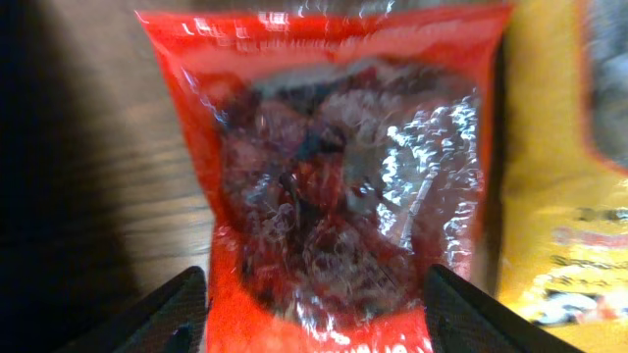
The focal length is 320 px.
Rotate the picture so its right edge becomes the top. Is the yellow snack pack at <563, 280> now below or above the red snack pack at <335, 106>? above
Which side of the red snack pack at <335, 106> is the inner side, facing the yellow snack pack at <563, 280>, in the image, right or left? right
